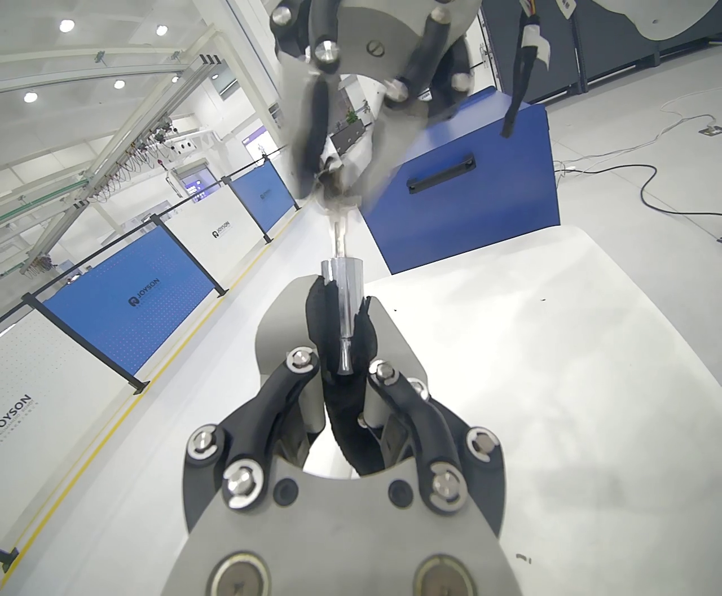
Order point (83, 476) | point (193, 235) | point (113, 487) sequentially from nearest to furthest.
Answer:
point (113, 487) < point (83, 476) < point (193, 235)

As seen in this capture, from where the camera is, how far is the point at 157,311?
2830mm

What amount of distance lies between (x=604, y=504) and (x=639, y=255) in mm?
1366

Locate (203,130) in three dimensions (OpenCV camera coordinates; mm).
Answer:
(-2952, -3587, 5425)

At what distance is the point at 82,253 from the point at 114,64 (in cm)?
300.1

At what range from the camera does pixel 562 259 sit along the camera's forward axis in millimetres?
441

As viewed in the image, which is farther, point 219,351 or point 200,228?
point 200,228

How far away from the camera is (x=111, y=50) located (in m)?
3.233

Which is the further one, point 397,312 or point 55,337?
point 55,337

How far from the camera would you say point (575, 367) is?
1.002 feet

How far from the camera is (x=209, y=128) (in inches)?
215.72

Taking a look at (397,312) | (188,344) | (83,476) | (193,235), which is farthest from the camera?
(193,235)

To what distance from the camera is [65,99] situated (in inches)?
137.47

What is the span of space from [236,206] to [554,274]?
14.722 feet

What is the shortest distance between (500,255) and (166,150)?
6650 mm

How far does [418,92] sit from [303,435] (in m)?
0.141

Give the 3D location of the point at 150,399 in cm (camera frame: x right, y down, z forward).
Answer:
(-166.6, 82.6, 224.2)

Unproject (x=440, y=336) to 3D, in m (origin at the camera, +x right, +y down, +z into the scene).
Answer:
(0.158, 0.055, 0.446)

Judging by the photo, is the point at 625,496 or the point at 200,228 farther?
the point at 200,228

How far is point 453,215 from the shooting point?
612mm

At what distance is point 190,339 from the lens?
113.70 inches

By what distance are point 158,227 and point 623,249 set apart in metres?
3.959

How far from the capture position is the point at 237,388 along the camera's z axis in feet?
5.608
